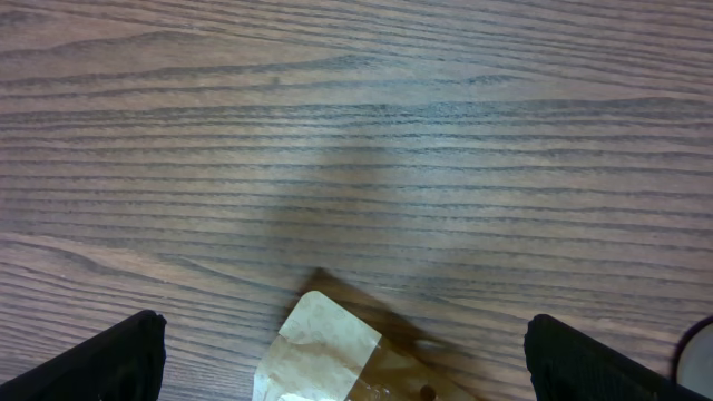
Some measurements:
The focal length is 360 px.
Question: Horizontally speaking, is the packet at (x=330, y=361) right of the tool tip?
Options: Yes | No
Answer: No

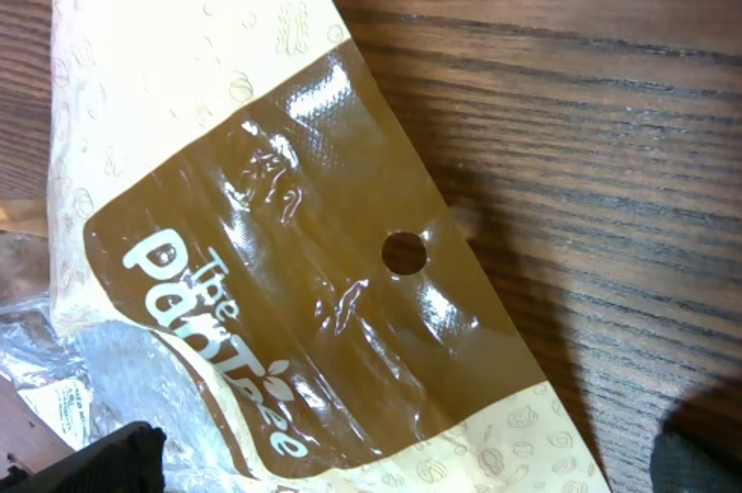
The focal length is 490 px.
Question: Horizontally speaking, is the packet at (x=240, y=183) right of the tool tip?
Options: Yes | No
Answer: No

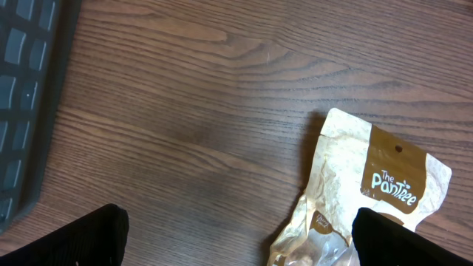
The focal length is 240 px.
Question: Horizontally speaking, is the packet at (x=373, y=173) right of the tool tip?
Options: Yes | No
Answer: Yes

